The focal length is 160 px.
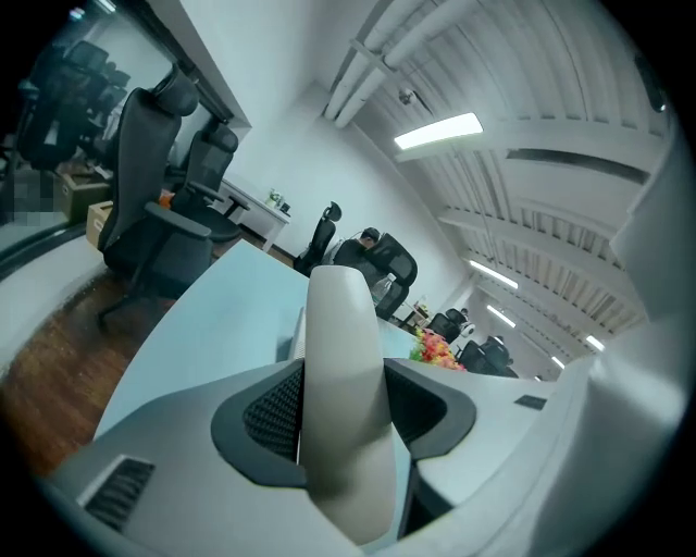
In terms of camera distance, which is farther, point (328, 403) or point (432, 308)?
point (432, 308)

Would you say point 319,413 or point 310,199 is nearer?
point 319,413

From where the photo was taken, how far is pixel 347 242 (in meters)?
0.731

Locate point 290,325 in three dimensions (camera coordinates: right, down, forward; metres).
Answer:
(-0.126, 0.111, 0.351)

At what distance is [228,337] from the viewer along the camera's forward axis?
0.219 metres

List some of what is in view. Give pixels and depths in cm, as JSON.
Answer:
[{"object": "handset", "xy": [343, 327], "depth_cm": 9.5}]

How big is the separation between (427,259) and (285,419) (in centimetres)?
415.6

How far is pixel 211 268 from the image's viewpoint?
0.303 meters

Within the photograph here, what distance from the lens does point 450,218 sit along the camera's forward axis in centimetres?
310.8

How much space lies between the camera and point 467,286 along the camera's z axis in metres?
4.219

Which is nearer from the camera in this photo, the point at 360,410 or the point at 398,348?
the point at 360,410

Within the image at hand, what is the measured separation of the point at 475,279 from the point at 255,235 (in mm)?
5608

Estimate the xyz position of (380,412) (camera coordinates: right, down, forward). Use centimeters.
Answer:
(1.8, 7.3, 7.3)

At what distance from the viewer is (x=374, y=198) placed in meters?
2.753

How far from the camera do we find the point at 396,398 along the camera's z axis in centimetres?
7.2

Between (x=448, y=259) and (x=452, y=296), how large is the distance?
4.279 feet

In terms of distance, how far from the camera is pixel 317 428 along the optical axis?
0.066 m

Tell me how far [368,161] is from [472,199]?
6.754ft
